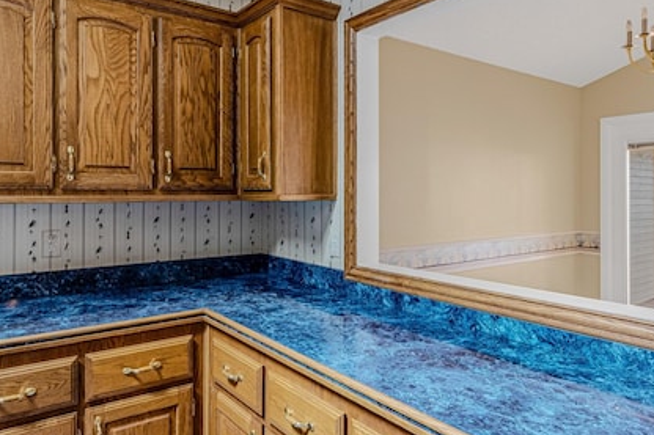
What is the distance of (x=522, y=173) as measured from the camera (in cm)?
425

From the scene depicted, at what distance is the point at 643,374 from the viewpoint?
131 cm

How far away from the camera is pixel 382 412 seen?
1141 millimetres

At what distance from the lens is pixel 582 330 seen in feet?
4.61

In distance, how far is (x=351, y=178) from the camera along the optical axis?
2.21 m

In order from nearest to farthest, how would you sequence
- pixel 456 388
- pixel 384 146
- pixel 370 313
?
pixel 456 388 → pixel 370 313 → pixel 384 146

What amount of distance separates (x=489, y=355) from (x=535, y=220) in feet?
10.5

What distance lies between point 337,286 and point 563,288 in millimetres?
3134

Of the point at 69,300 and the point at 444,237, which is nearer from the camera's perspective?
the point at 69,300

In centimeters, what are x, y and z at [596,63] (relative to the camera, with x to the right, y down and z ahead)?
(225, -130, 432)

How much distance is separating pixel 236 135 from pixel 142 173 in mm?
500

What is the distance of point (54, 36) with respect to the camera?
1809 mm

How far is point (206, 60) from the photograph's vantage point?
2231mm

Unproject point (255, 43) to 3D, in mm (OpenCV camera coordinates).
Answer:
(-327, -791, 2193)

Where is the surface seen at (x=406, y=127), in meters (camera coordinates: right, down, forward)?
(0.52, -0.60, 3.34)

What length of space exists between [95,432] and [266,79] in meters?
1.51

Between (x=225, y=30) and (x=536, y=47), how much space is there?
8.47ft

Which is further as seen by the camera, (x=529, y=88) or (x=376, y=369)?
(x=529, y=88)

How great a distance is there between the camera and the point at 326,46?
221 cm

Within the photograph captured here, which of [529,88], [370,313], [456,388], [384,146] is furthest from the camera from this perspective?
[529,88]

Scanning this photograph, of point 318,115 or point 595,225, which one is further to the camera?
point 595,225

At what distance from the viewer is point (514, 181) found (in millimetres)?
4184

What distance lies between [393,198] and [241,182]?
1264mm
